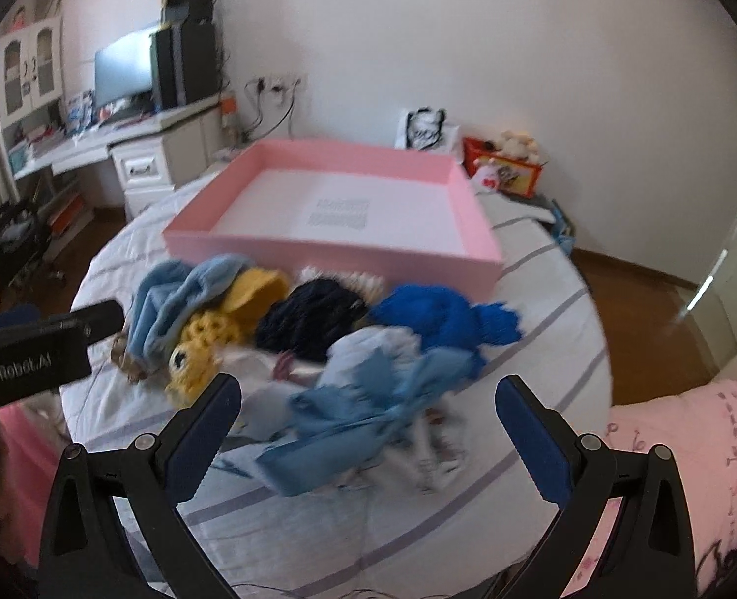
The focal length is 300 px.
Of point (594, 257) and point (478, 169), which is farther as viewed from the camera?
point (594, 257)

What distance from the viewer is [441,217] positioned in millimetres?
351

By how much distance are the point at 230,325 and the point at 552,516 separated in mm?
243

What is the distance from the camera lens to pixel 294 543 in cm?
11.9

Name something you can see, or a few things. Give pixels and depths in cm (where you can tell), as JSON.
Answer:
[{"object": "bright blue knit", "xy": [438, 317], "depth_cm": 18.5}, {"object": "pink pillow", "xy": [674, 445]}, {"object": "light blue cloth", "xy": [350, 417], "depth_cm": 11.7}]

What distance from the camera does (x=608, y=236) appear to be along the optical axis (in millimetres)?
1485

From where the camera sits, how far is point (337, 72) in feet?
3.48

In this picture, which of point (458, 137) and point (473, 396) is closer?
point (473, 396)

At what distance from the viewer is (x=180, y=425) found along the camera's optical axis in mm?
72

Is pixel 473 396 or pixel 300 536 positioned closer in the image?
pixel 300 536

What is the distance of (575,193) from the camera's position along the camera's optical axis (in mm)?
1335

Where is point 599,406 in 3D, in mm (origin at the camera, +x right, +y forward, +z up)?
(188, 183, -89)

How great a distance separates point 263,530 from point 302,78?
149.4cm

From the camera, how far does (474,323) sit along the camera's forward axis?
0.19 m

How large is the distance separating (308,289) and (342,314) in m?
0.03

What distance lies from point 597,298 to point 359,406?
186.0 centimetres

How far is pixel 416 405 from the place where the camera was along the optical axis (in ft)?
0.39

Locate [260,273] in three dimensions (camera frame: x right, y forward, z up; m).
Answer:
(-0.073, 0.196, 0.017)
